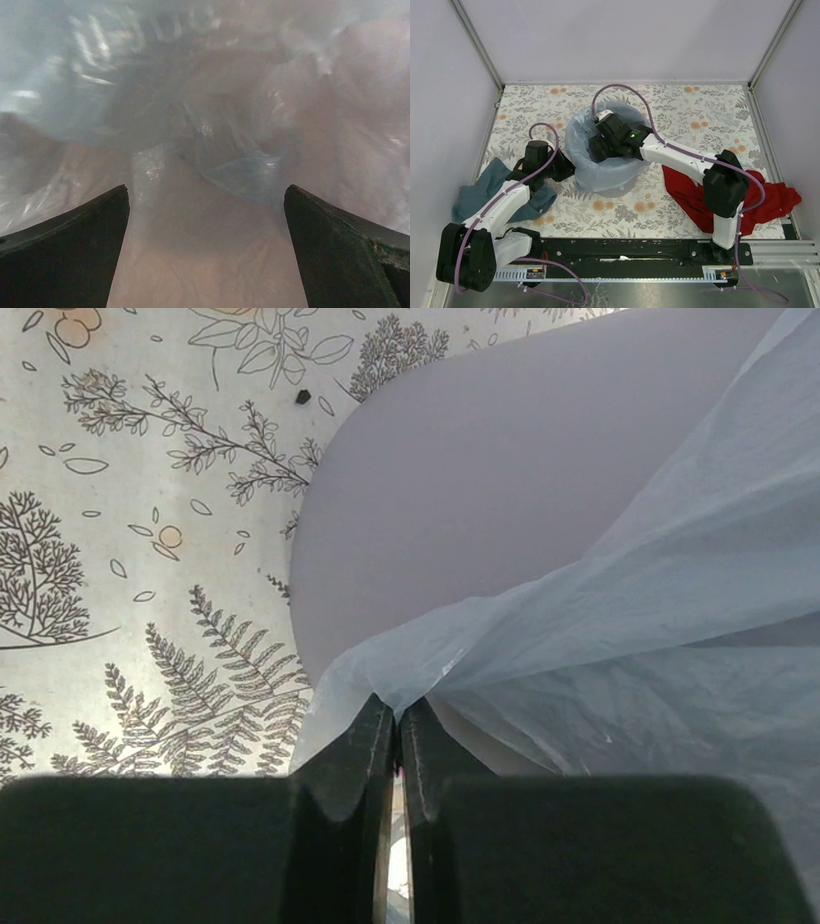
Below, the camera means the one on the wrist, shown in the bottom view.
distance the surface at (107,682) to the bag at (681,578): 172 millimeters.
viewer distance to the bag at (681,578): 120 millimeters.
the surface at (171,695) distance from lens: 195 millimeters.
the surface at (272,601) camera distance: 213 millimeters.
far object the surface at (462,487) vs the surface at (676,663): The surface at (462,487).
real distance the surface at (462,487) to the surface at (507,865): 147 millimeters.
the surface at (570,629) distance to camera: 125 millimeters.
